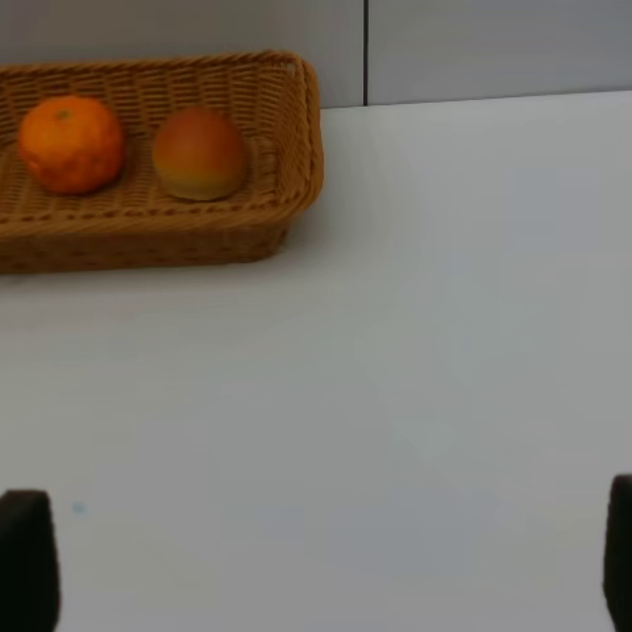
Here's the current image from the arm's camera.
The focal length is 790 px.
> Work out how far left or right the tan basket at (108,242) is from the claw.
left 5.1 inches
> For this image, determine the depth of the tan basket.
20.4 inches
